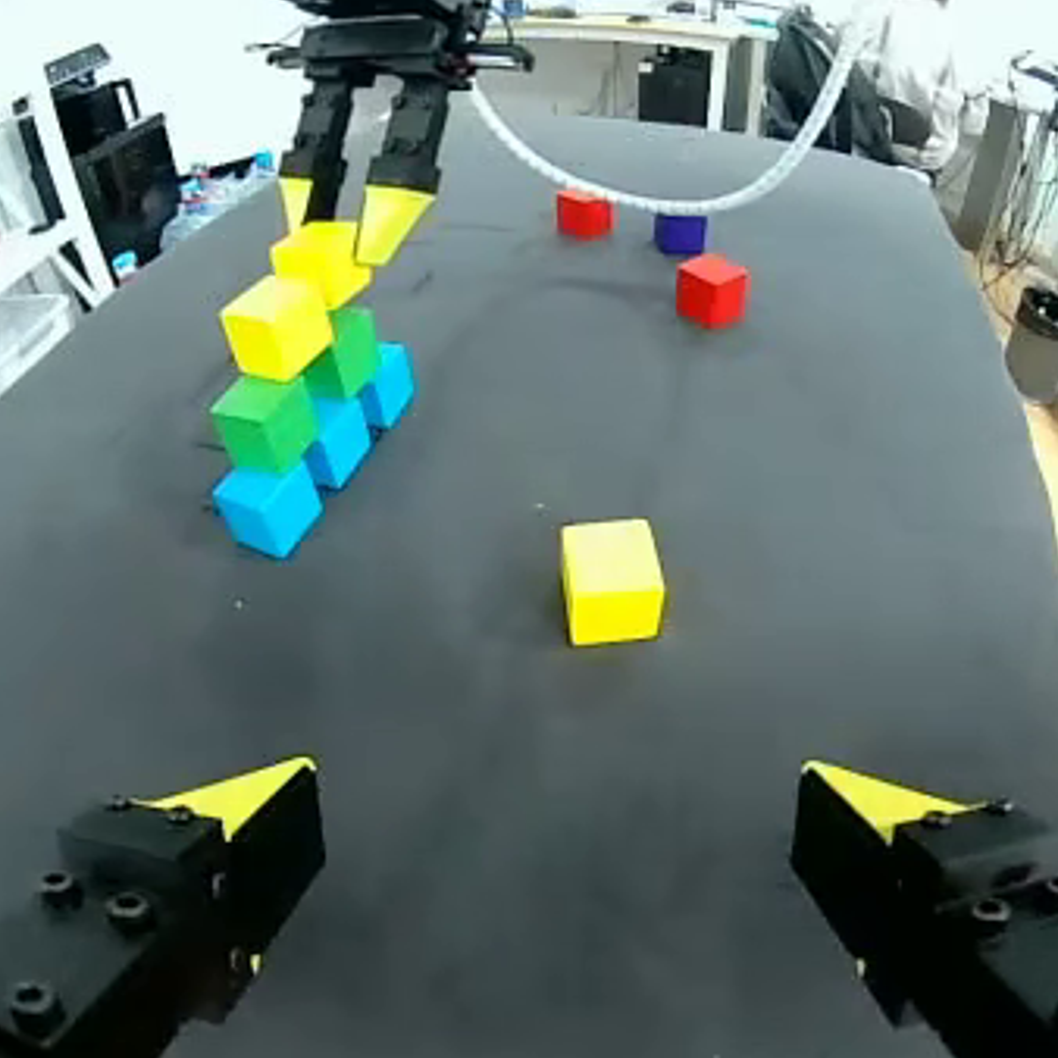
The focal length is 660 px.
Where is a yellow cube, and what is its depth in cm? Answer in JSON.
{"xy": [611, 577], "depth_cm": 21.1}
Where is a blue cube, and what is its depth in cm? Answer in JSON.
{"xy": [264, 508], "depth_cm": 23.8}
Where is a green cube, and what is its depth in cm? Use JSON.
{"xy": [264, 421], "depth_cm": 22.7}
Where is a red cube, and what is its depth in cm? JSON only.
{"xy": [708, 280], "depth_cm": 34.2}
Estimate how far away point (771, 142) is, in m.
0.636
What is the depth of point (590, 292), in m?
0.390
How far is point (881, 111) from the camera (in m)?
1.100
